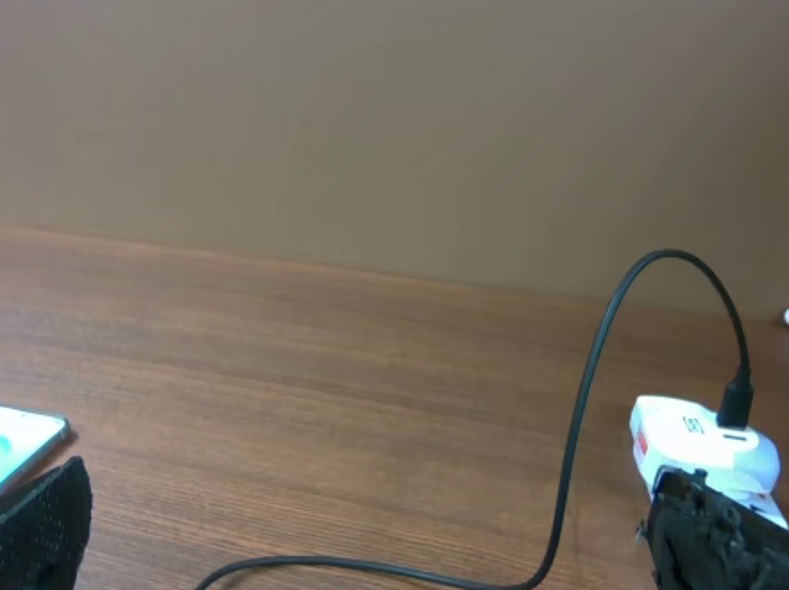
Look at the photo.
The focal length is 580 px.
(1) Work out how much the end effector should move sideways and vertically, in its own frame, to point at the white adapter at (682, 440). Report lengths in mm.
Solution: 172 mm to the right, 141 mm down.
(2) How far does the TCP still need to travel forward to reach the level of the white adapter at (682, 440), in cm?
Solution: Approx. 18.5 cm.
